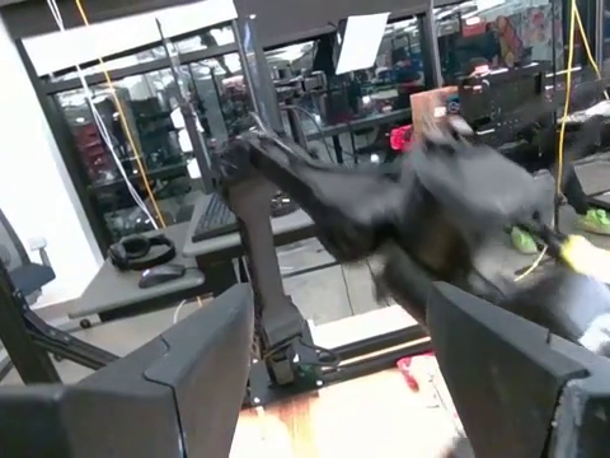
(1) Is distance camera to the spot at pixel [542, 24] smaller than 2 m?
Solution: No
(2) Is distance camera to the spot at pixel [567, 85] smaller than 4 m?
Solution: Yes
(3) Is distance camera to the spot at pixel [590, 166] smaller than 1.9 m?
Solution: No
